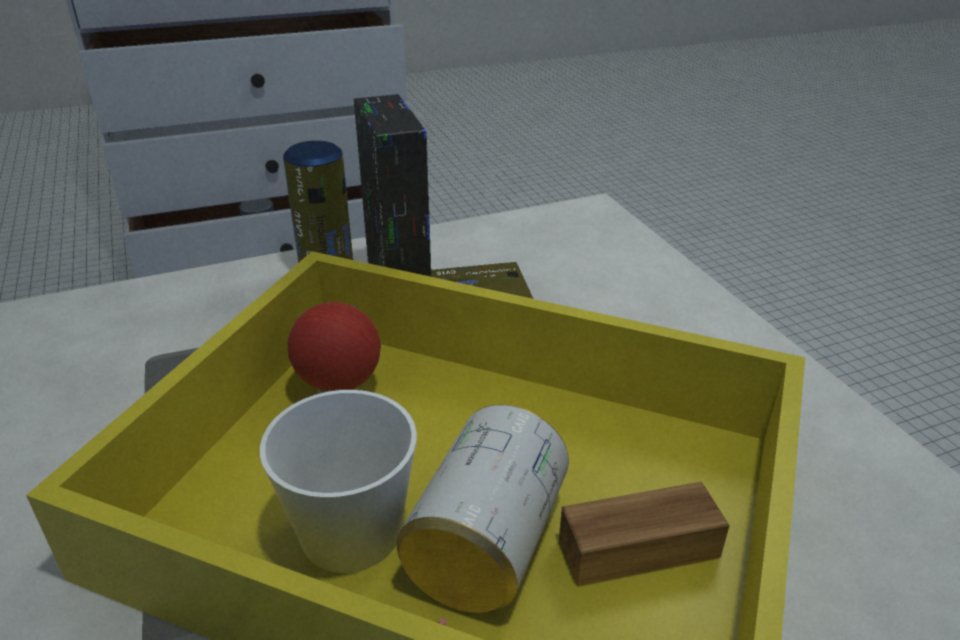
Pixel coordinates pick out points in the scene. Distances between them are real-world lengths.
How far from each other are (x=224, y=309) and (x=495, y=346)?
0.888ft

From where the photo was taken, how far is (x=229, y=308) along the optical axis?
0.73 metres

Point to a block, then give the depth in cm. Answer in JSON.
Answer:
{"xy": [641, 532], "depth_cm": 46.7}

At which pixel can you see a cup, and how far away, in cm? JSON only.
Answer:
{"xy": [337, 461], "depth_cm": 51.6}

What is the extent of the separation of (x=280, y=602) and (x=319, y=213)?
0.40m

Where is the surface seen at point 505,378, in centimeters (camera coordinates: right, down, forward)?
(2.1, 4.8, 64.0)

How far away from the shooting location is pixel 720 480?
547mm

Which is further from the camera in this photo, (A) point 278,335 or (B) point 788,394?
(A) point 278,335

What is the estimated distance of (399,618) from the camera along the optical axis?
0.37 m

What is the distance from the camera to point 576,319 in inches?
23.12

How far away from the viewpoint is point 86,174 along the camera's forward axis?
2.58m

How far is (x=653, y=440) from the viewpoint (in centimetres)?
58.0

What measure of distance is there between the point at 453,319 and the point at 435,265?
175 mm

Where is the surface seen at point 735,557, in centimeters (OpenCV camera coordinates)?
(16.1, 15.0, 49.2)

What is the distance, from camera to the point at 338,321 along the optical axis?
0.57m

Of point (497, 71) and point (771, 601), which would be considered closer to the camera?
point (771, 601)

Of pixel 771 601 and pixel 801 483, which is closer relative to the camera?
pixel 771 601

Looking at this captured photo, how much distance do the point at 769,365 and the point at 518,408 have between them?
187 mm

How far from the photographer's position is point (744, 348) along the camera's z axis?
1.819 ft
